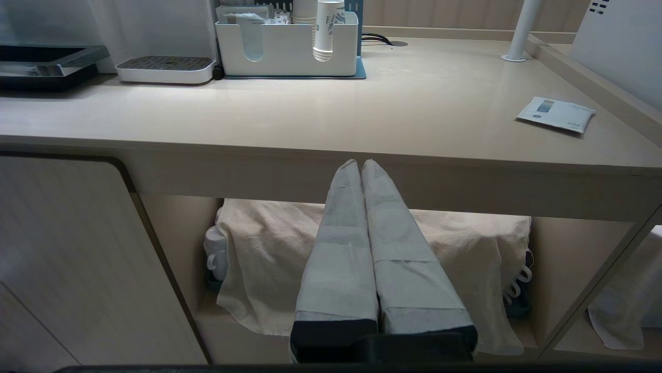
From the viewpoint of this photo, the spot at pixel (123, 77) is 67 centimetres away.
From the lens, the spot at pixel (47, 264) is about 69 centimetres away.
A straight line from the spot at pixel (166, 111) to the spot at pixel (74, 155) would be 15 centimetres long.
